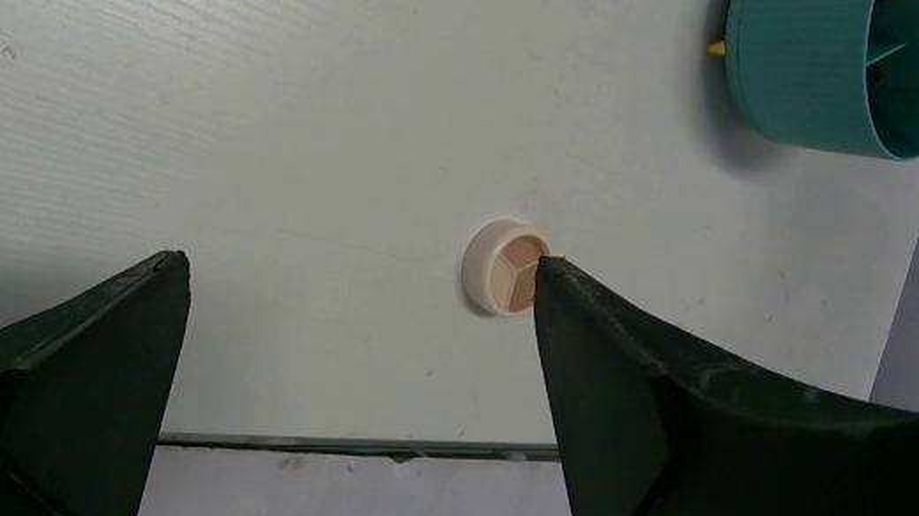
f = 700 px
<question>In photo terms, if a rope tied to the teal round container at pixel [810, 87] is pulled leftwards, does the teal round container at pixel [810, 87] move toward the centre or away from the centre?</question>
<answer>Toward the centre.</answer>
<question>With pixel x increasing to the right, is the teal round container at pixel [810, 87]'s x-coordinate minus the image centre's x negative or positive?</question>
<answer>Positive.</answer>
